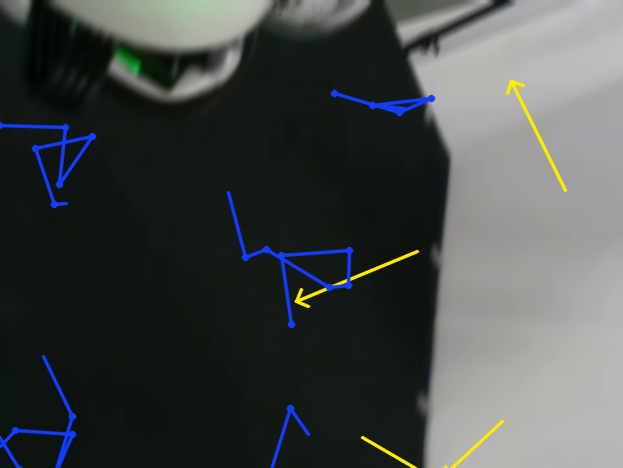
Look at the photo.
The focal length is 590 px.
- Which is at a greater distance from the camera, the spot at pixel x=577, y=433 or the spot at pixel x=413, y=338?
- The spot at pixel x=413, y=338
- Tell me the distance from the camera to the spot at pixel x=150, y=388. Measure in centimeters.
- Approximately 39.5 centimetres
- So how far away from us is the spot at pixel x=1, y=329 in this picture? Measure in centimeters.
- Approximately 31.3 centimetres
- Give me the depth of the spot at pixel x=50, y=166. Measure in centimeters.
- Approximately 35.4 centimetres
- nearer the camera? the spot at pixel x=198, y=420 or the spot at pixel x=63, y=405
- The spot at pixel x=63, y=405
